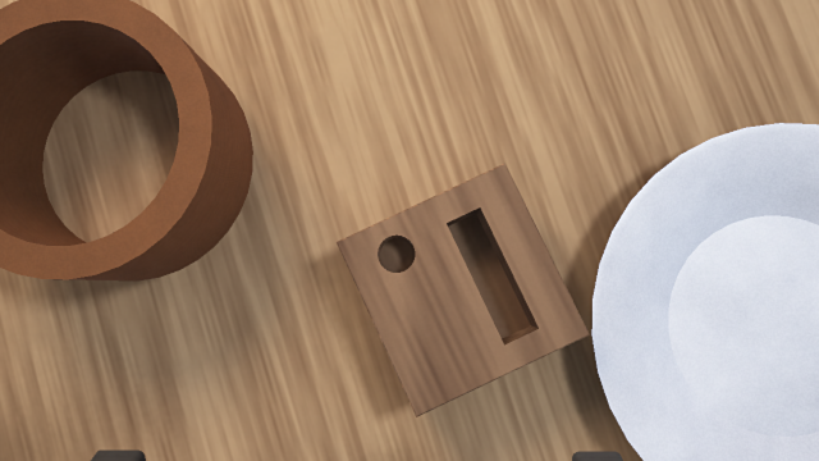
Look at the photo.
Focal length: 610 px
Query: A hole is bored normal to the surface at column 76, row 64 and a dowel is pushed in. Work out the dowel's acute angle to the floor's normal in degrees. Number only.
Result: 90
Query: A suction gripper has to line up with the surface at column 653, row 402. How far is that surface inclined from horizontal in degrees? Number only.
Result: 23
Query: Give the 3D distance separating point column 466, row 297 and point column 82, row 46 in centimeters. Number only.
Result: 17
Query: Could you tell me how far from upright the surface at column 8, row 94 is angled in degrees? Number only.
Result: 0
